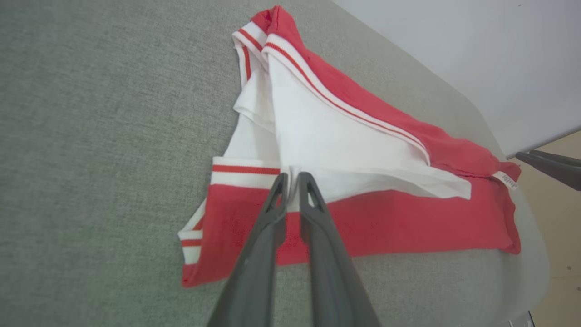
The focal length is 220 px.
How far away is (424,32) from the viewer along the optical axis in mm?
563

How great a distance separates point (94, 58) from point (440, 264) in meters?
0.327

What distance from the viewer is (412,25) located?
54.8cm

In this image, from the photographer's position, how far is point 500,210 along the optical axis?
1.021 feet

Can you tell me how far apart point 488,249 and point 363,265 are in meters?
0.240

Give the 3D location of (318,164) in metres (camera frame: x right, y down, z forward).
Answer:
(0.020, -0.007, 0.158)

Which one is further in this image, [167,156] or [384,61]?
[384,61]

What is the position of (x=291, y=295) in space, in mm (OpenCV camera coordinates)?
(1, 78, 139)

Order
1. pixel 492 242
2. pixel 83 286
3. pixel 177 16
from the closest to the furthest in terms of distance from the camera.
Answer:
1. pixel 83 286
2. pixel 177 16
3. pixel 492 242

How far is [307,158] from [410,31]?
62.4 centimetres

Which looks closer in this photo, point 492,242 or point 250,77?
point 250,77

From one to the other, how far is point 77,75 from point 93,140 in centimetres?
3.9

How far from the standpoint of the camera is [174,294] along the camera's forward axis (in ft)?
0.360

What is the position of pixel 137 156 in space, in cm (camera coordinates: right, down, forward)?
(-8.3, -1.0, 11.7)

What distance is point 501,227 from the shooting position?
0.295 m

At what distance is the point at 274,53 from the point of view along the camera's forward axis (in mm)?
164

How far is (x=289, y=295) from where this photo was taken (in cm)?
13.9

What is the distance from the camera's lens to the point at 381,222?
0.624ft

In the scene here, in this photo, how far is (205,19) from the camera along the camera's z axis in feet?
0.557

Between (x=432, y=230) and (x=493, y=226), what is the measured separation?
0.144 meters

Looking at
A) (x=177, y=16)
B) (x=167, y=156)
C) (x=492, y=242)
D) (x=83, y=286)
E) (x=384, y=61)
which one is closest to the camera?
(x=83, y=286)

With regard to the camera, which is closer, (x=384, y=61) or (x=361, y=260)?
(x=361, y=260)

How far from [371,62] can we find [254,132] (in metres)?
0.242
